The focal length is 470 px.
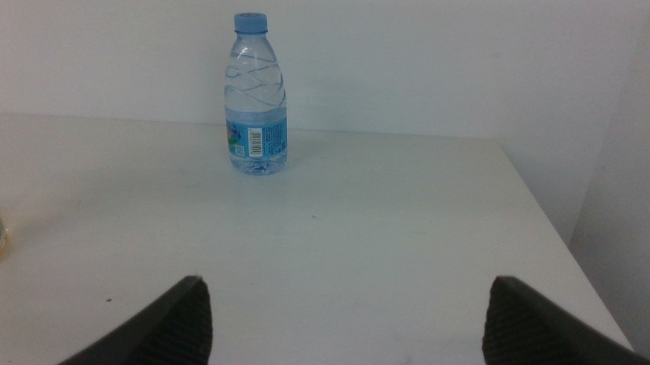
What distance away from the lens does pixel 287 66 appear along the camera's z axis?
2.025ft

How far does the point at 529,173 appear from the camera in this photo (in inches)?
26.62

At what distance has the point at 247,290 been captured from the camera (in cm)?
36.0

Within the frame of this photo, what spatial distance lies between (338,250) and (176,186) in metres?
0.201

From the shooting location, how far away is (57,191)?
18.86 inches

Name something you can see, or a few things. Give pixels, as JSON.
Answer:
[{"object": "water bottle", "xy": [257, 98]}]

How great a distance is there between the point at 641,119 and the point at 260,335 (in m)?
0.524

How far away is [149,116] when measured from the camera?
66.1 cm

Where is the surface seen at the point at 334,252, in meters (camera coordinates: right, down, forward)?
(0.008, 0.061, 0.405)

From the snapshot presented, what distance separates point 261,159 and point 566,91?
406 mm

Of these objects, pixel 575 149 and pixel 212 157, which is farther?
pixel 575 149

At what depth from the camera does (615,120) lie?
2.044 ft

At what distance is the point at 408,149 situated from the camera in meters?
0.612

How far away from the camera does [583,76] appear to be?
23.81 inches

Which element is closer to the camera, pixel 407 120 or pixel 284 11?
pixel 284 11

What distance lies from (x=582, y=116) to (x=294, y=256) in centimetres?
46.0

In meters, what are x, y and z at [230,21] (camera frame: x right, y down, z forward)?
(-0.119, -0.202, 0.593)

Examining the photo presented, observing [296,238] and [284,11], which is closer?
[296,238]
